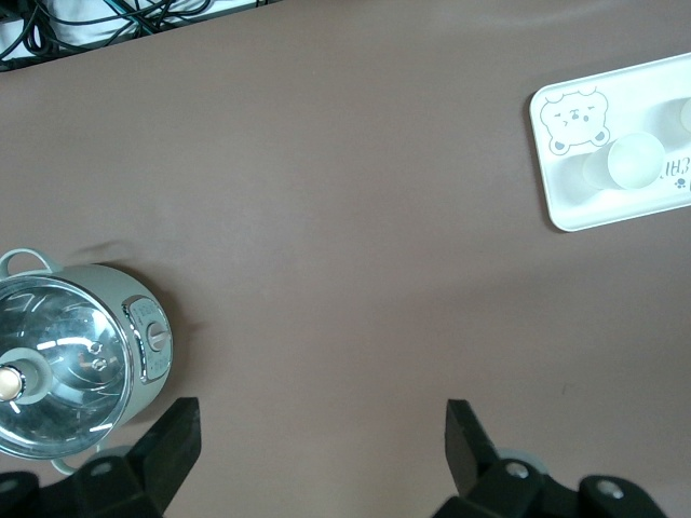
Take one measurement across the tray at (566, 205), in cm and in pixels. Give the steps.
Physical size ≈ 22.4 cm
Edges: (605, 72), (638, 216)
Size in the image = √((638 − 605)² + (216 − 72)²) = 148 px
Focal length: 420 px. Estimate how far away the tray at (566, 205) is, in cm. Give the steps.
Distance = focal length × physical size / size in the image = 420 × 22.4 / 148 = 63.6 cm
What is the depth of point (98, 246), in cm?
65.4
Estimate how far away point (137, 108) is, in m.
0.64
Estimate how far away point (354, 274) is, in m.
0.65
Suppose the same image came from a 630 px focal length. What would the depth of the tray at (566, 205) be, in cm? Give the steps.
Distance = focal length × physical size / size in the image = 630 × 22.4 / 148 = 95.4 cm
